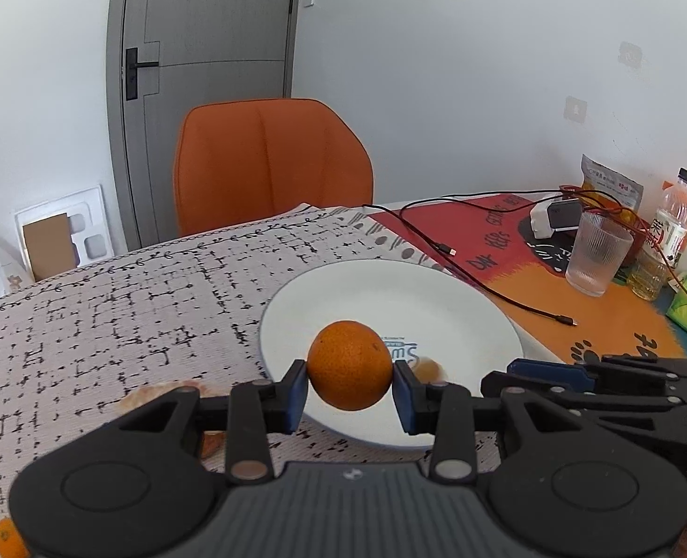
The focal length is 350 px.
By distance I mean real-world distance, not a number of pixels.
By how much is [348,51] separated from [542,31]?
78.9 centimetres

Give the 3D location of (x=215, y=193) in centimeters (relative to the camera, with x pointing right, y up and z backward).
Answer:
(-24.7, 16.5, -62.6)

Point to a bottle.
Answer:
[674,221]

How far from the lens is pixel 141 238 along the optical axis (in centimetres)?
146.7

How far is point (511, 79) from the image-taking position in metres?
0.695

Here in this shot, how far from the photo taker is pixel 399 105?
1.038 m

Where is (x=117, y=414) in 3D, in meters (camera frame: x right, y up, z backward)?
(-0.167, -0.099, -0.203)

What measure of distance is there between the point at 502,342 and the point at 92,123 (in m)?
1.617

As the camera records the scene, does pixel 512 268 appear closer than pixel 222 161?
Yes

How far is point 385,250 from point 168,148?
1366mm

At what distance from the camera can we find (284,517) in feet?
0.152

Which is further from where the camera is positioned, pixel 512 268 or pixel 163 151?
pixel 163 151

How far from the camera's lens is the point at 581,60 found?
1.720ft

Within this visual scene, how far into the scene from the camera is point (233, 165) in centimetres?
66.4

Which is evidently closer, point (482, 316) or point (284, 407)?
point (284, 407)

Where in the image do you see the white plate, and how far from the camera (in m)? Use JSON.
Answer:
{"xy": [449, 301], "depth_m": 0.319}

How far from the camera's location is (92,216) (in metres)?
1.246

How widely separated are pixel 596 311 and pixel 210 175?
68.2cm

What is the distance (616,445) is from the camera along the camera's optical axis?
0.172 ft

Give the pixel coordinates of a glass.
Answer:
(597,259)
